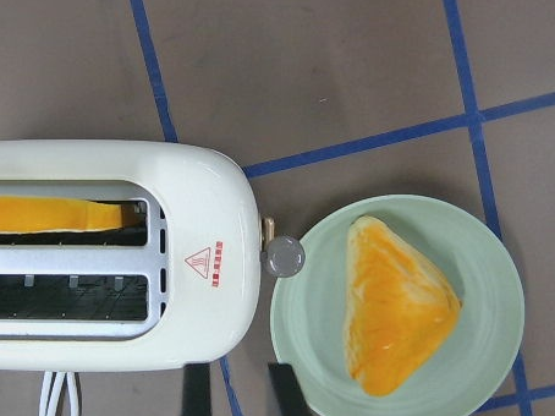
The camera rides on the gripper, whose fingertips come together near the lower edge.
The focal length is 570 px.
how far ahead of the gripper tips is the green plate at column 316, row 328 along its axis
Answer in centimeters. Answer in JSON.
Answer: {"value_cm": 31.1}
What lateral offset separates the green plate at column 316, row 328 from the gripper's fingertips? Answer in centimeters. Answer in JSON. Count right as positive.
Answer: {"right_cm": 8.8}
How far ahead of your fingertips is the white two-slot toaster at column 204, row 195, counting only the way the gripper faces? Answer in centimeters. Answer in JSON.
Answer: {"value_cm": 15.1}
